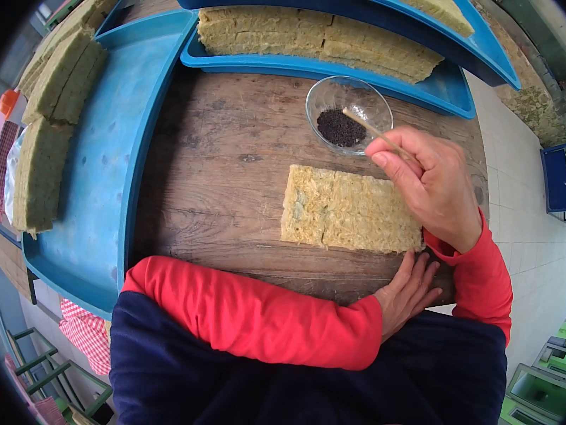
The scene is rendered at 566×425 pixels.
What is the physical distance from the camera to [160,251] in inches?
8.31

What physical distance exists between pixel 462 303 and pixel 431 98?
0.862ft

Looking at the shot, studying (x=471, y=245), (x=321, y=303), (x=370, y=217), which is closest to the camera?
(x=471, y=245)

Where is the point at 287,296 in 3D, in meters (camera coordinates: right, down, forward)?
(0.003, 0.074, 0.182)

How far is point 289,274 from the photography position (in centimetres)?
21.7

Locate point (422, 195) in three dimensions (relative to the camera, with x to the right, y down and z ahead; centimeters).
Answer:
(10.6, -1.3, 14.0)

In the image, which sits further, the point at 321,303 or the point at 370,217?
the point at 370,217

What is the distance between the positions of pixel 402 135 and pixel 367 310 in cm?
15.3

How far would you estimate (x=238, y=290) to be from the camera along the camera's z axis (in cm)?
16.8

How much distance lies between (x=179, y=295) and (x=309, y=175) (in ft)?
0.519

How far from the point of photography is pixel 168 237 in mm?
213

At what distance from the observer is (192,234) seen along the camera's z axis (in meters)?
0.215

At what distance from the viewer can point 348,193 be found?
206 millimetres

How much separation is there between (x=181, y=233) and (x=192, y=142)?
10.2cm

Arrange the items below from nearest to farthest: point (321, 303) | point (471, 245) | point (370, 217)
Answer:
point (471, 245) < point (321, 303) < point (370, 217)

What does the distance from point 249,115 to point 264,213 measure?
0.371 ft

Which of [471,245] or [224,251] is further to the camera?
[224,251]

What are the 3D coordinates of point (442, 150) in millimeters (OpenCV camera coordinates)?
(110, -44, 117)

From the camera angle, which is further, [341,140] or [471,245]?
[341,140]

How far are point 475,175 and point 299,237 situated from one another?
11.94 inches

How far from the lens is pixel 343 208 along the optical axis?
205 mm

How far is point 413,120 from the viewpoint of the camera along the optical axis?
0.240 m

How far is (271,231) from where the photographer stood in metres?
0.220
